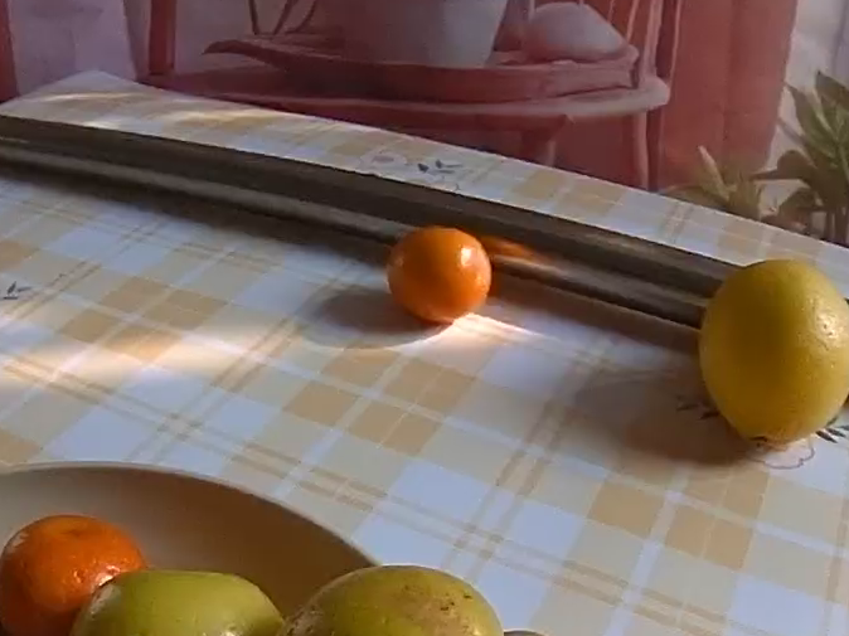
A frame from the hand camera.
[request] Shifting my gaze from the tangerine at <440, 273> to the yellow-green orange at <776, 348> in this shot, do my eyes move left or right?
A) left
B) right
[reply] B
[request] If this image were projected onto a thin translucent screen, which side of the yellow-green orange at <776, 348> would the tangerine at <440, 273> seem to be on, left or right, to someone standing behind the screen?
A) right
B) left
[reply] A
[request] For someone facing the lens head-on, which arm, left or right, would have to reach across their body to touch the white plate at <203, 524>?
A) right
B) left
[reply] B
